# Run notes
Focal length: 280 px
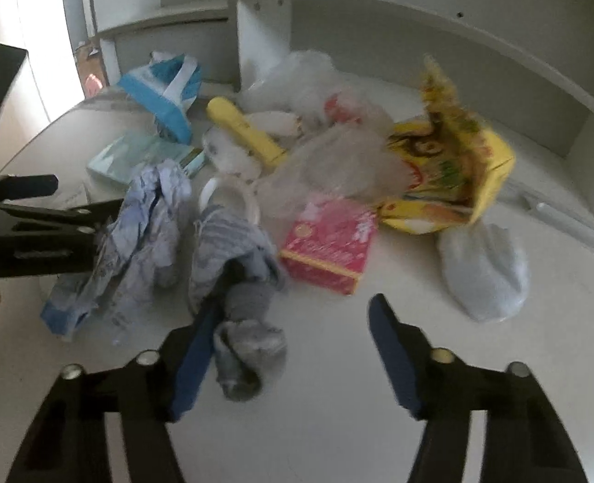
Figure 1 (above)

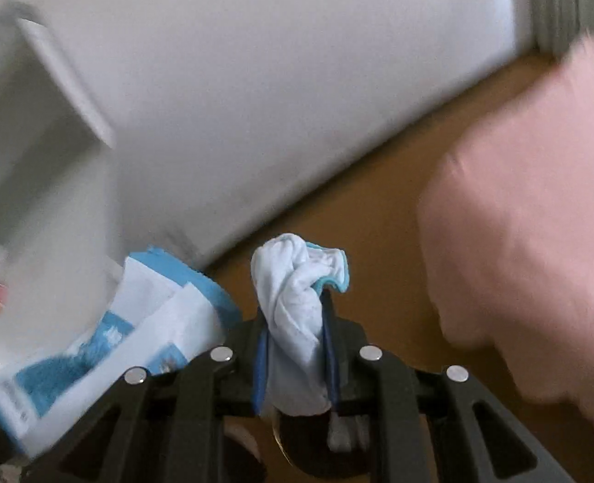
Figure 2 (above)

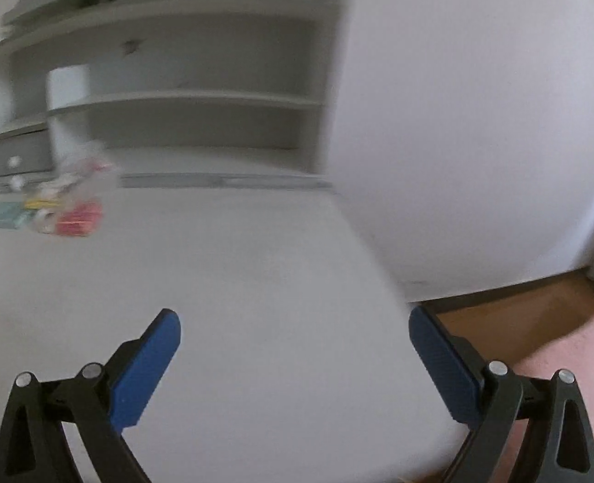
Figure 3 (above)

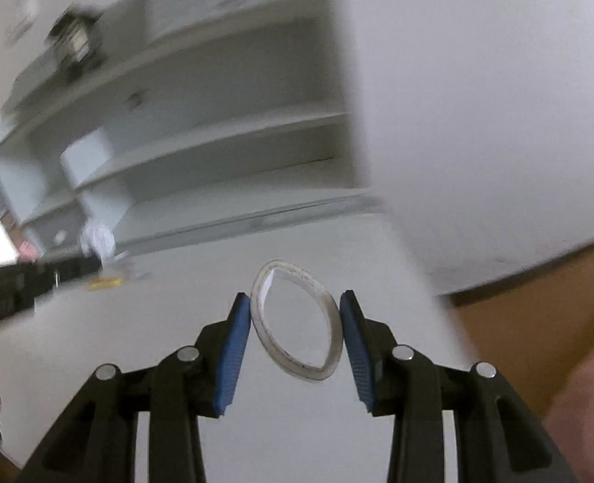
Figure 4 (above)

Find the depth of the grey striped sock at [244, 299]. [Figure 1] 10.5 centimetres.
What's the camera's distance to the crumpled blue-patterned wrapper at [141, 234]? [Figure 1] 12.9 centimetres.
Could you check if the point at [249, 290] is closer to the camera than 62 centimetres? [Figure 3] Yes.
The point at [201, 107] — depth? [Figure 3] 48.6 centimetres.
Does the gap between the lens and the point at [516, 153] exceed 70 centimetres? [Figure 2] No.
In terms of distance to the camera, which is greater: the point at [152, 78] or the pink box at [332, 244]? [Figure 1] The point at [152, 78].
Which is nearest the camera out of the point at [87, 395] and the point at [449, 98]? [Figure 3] The point at [87, 395].
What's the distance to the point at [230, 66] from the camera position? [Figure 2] 54.7 centimetres.
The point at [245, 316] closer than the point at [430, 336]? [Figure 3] No.
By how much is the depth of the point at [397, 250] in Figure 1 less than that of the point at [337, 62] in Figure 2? 51.9 centimetres.
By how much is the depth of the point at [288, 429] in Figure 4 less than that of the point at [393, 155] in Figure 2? 82.3 centimetres.
